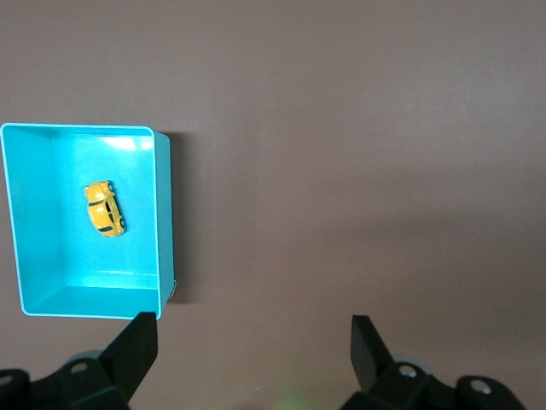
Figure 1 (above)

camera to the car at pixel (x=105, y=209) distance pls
roughly 0.594 meters

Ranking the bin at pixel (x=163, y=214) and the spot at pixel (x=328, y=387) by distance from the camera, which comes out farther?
the spot at pixel (x=328, y=387)

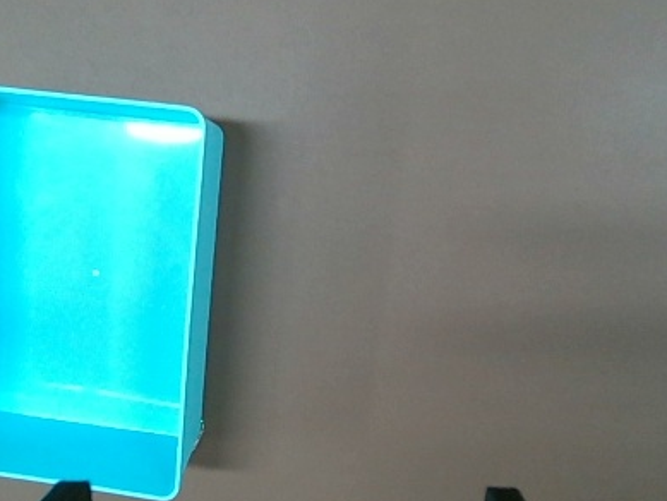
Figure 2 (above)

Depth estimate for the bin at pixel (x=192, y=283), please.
roughly 0.520 meters

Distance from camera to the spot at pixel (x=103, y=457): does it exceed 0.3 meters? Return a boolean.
true

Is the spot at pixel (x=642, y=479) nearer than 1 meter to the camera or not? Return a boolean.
true

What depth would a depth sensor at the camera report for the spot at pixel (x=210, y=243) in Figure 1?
roughly 0.638 meters

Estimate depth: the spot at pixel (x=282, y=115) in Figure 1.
roughly 0.594 meters

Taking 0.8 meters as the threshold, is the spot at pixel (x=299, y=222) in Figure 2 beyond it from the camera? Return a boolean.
false

